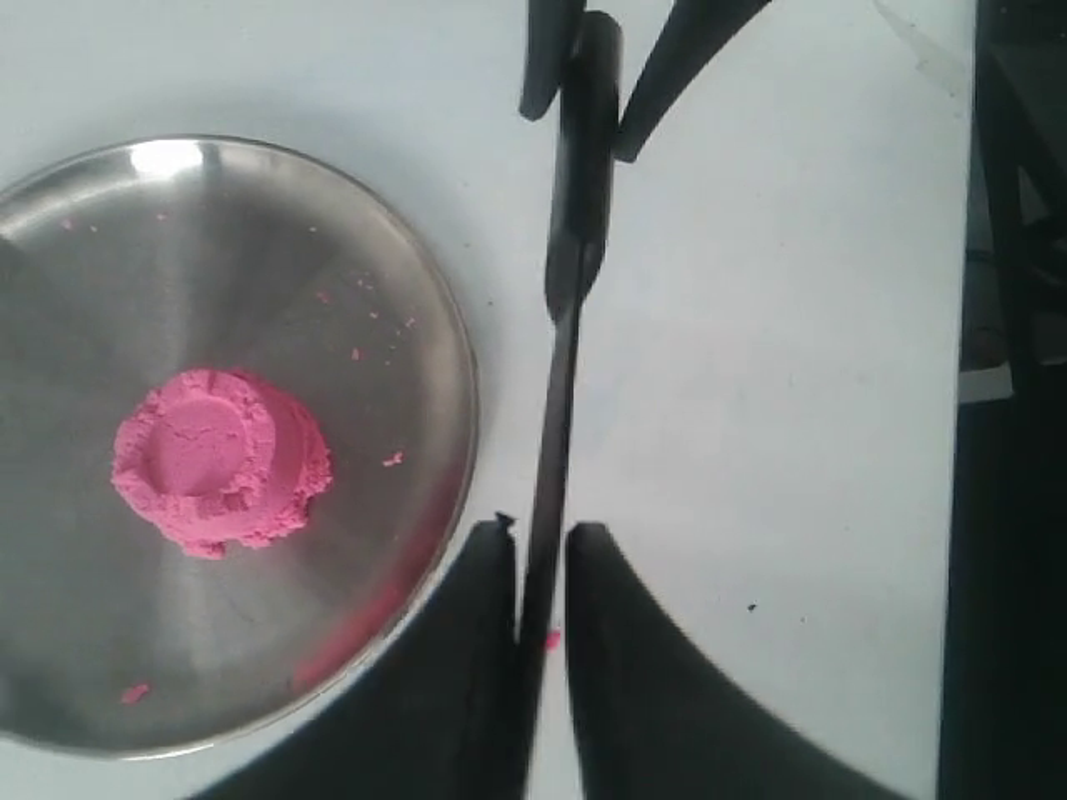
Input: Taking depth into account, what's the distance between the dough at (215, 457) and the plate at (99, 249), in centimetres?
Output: That's roughly 13.3 cm.
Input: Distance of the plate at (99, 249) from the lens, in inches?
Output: Close to 15.1 in.
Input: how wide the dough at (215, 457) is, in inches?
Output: My estimate is 3.2 in.
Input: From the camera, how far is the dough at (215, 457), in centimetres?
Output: Somewhere near 32.2 cm.
